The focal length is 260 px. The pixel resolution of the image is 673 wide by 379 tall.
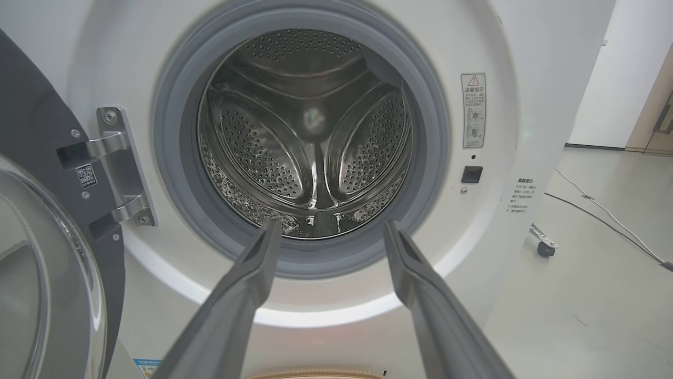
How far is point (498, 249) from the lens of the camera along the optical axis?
313mm

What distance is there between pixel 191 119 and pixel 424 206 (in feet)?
0.93

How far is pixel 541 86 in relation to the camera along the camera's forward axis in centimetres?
22.8

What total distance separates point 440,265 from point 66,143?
0.41m

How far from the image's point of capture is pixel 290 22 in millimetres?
228

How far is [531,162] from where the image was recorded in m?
0.26

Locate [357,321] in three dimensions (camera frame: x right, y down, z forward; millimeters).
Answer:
(29, 169, 365)

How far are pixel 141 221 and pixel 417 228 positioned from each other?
32.7 cm

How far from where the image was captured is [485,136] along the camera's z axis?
0.26 meters

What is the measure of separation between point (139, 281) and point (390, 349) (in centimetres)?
37.6

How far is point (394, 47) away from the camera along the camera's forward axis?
23.5cm

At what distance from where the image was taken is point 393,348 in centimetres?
41.2

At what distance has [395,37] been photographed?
0.23 m

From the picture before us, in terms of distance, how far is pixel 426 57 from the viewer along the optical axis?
0.782 feet

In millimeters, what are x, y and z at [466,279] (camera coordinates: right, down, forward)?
(171, 100, 334)

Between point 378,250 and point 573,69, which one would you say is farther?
point 378,250

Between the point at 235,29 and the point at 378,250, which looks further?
the point at 378,250

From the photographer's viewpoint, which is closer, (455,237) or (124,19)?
(124,19)

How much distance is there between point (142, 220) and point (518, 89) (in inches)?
16.61

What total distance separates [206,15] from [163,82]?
75 millimetres

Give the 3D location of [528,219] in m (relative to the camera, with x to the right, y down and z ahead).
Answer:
(0.223, 0.020, 0.294)
